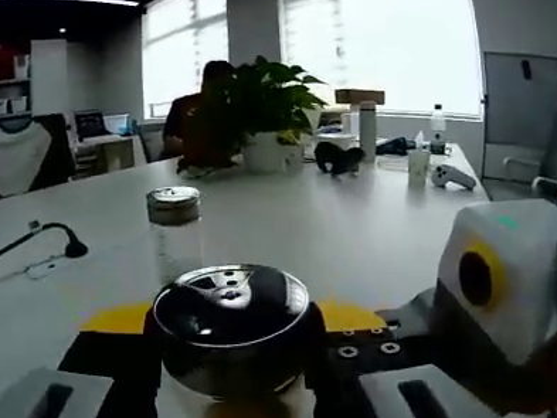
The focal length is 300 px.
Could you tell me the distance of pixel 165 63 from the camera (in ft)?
11.13

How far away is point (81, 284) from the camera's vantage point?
1.031ft

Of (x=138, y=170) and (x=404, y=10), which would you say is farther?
(x=404, y=10)

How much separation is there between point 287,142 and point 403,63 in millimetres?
1742

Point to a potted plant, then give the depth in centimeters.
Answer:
(269, 112), 86.8 centimeters

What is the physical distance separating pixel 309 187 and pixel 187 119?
1.620 feet

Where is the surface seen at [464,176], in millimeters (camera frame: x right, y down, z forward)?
(503, -70, 688)

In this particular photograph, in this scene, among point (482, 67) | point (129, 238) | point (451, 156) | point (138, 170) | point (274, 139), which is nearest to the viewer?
point (129, 238)

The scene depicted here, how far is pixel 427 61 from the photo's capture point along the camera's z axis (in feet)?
6.22

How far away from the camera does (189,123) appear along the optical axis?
95.5 centimetres

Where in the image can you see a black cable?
(75, 248)

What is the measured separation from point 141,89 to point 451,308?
450.8 centimetres

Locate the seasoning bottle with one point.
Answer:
(227, 325)

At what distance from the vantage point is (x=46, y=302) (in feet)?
0.86

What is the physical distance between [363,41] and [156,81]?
2.84 meters

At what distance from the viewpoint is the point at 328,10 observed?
2148 millimetres

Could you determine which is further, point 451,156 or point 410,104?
point 410,104

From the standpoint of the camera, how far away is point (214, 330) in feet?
0.30

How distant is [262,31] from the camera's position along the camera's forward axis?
97.46 inches

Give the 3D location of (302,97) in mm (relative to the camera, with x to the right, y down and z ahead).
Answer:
(80, -341, 875)
